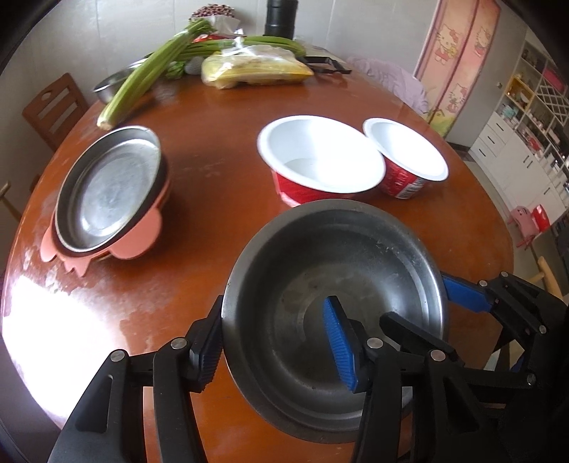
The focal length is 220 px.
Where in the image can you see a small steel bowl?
[110, 80]

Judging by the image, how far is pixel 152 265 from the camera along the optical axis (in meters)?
0.161

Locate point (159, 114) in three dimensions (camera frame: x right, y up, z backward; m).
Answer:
(-0.208, 0.221, -0.286)

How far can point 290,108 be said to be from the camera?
30.8 centimetres

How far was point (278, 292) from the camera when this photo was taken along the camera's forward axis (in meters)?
0.134

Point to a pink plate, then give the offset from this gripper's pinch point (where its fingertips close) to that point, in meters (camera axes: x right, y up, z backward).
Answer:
(139, 236), offset (-0.101, 0.040, -0.004)

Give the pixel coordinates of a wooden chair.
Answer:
(53, 107)

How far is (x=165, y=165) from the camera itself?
0.166 meters

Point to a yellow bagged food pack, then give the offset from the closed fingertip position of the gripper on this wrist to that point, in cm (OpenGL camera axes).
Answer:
[256,69], offset (-4.5, 35.6, -18.2)

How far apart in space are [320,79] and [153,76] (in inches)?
14.69

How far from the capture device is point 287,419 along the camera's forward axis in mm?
87

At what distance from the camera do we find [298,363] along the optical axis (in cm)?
12.3

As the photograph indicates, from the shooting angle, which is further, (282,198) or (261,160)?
(261,160)

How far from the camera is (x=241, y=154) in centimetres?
23.6

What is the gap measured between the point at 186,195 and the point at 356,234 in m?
0.161

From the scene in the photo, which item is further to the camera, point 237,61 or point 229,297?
point 237,61

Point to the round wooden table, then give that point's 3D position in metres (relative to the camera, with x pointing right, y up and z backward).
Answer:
[213, 185], at (-0.067, 0.058, -0.208)

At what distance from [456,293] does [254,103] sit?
1.206 ft

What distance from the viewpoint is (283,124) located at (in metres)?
0.184

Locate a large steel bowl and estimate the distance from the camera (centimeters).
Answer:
(296, 285), 14.2 centimeters

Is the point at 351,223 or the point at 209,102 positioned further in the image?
the point at 209,102

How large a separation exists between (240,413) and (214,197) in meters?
0.185

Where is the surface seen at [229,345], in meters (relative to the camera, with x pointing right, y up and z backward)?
(-0.025, -0.049, -0.096)
